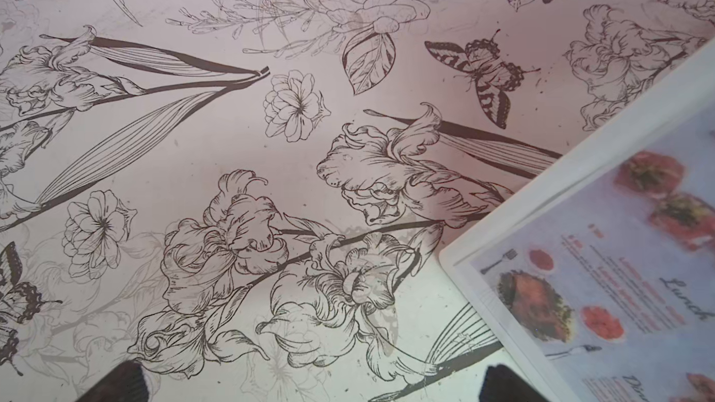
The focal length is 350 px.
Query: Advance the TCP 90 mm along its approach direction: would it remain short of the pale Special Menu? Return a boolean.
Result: false
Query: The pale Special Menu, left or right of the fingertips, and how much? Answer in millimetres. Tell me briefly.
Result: Something like 132 mm to the right.
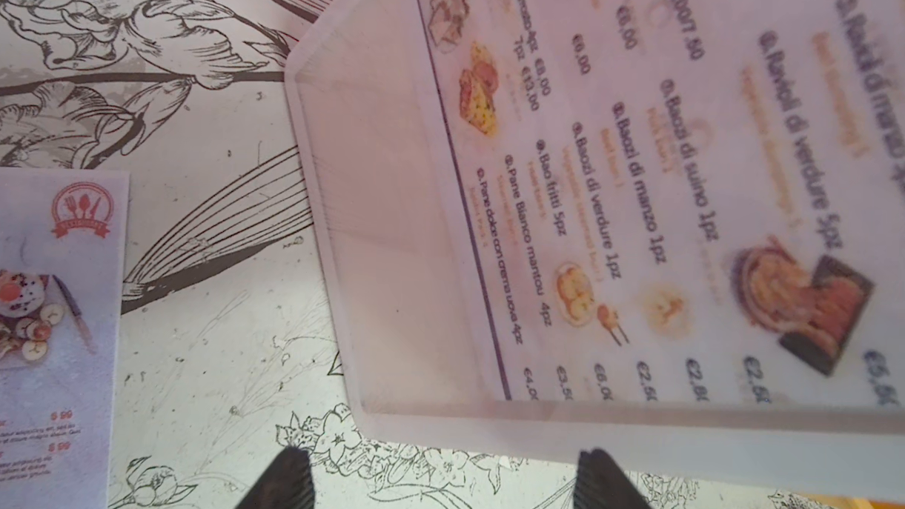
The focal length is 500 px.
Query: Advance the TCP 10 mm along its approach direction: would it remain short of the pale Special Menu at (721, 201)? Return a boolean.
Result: true
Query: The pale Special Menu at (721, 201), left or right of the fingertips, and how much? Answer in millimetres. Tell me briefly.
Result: Something like 56 mm to the right.
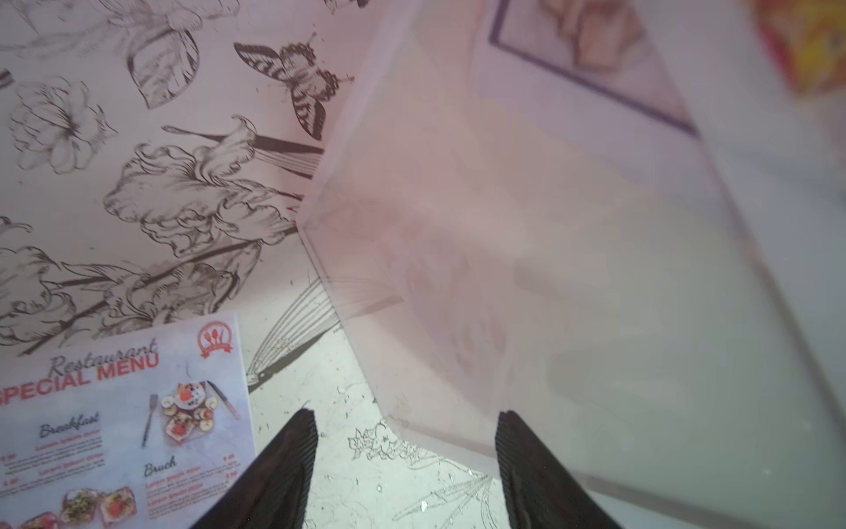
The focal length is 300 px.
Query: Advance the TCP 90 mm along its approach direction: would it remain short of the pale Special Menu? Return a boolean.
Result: false
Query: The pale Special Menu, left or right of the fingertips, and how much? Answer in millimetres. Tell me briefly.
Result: Something like 170 mm to the left.
